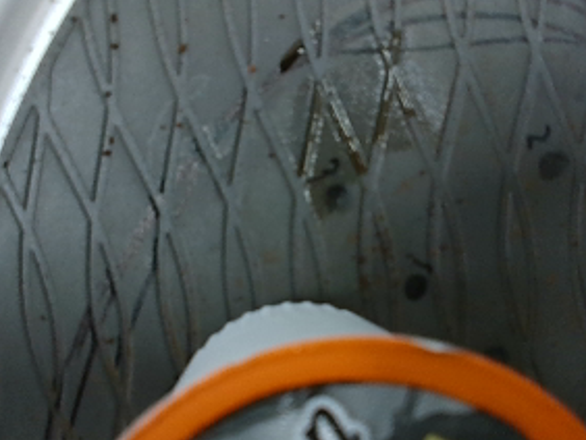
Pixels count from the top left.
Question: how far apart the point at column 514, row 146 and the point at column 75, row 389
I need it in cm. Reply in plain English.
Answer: The real-world distance between the point at column 514, row 146 and the point at column 75, row 389 is approximately 7.3 centimetres.

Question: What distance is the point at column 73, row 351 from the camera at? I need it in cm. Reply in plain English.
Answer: The estimated depth of the point at column 73, row 351 from the camera is 9.4 centimetres.

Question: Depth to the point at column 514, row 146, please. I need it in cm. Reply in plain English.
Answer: Looking through the camera, the point at column 514, row 146 is about 9.0 centimetres away.

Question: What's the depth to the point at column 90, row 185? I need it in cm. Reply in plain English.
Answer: The range from the camera to the point at column 90, row 185 is 9.2 centimetres.

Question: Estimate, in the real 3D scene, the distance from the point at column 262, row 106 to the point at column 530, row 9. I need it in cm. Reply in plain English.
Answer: The distance of the point at column 262, row 106 from the point at column 530, row 9 is about 3.9 centimetres.

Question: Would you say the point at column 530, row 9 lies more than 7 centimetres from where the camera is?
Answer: Yes.

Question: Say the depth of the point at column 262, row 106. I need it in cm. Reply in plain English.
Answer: Seen from the camera, the point at column 262, row 106 lies at a depth of 9.0 centimetres.

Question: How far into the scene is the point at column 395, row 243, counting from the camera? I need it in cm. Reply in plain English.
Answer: From where the picture was taken, the point at column 395, row 243 is about 9.2 centimetres away.

